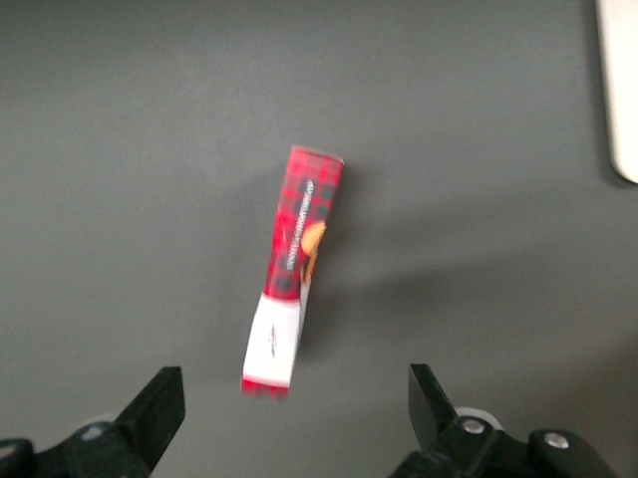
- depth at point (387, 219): 39.9 centimetres
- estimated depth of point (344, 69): 37.2 centimetres
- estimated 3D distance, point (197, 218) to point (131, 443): 30.9 centimetres
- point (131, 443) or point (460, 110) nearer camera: point (131, 443)
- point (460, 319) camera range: 41.9 centimetres
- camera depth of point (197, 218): 39.8 centimetres
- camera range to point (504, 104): 37.9 centimetres
